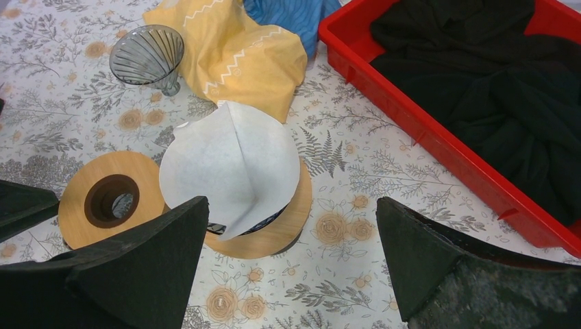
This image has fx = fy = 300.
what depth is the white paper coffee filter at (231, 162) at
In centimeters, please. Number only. 26.0
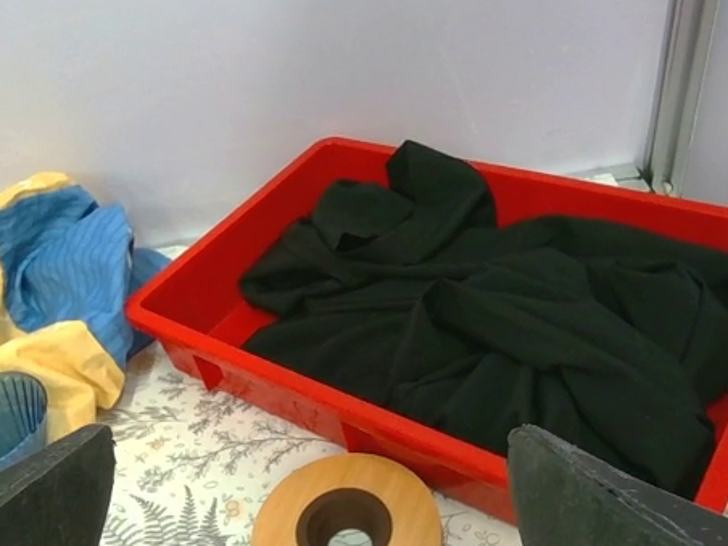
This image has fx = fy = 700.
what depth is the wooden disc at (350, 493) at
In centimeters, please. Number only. 45.6
